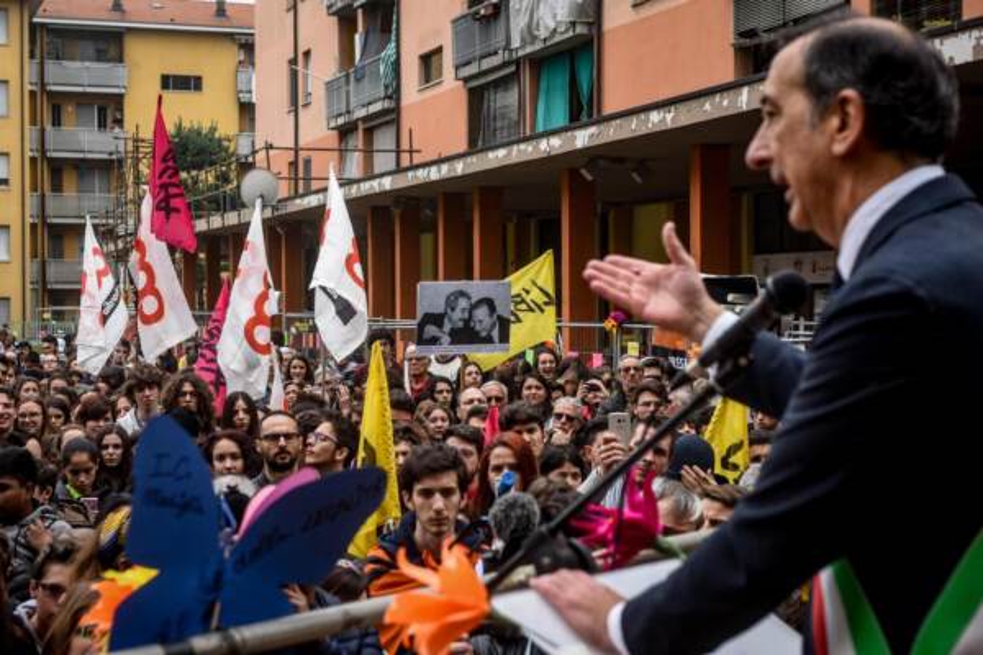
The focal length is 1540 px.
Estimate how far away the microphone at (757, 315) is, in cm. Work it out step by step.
Edge pixels: (786, 271), (677, 387)
Real size across the line of sight ≈ 26.9 cm
Apparent size = √((786 - 677)² + (387 - 271)²) = 159 px
Distance = focal length × real size / apparent size = 1540 × 26.9 / 159 = 260.5 cm
